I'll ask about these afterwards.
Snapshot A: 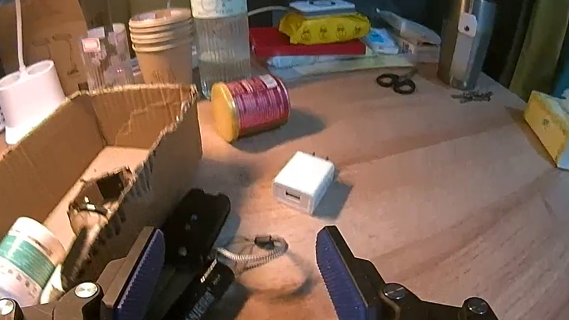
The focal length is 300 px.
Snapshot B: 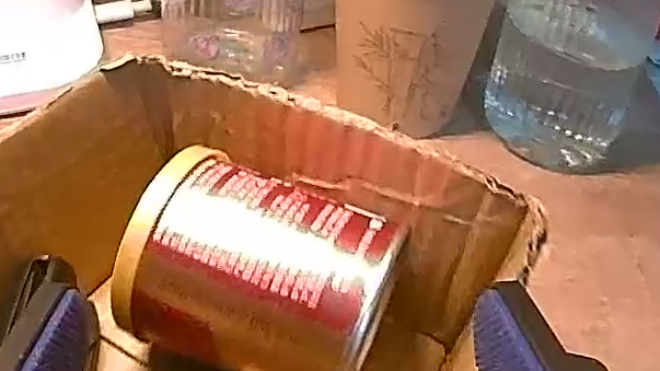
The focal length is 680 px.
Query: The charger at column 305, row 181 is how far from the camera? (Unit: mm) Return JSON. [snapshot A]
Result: {"estimate_mm": 217}
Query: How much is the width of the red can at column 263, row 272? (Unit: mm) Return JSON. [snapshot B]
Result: {"estimate_mm": 62}
